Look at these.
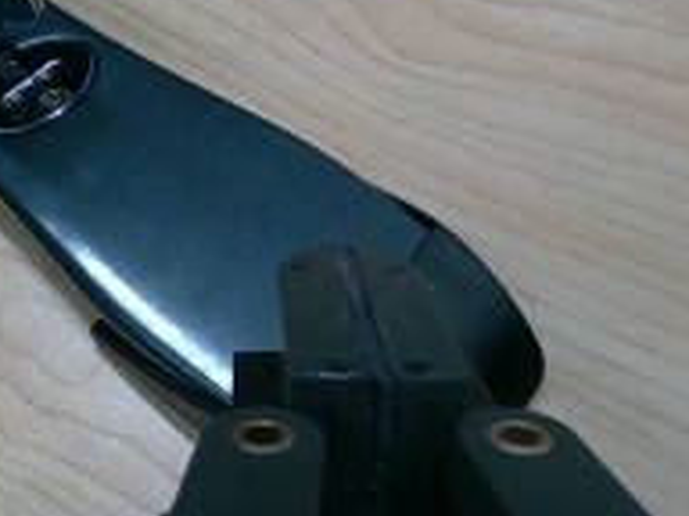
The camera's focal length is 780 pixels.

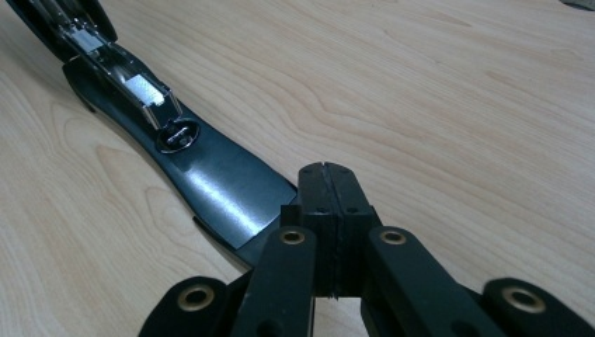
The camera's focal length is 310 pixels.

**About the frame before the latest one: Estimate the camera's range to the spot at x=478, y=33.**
174 mm.

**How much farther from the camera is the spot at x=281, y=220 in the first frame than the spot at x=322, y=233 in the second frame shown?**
54 mm.

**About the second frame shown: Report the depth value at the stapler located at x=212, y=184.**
167 mm.

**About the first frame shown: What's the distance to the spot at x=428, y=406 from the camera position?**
75 mm.

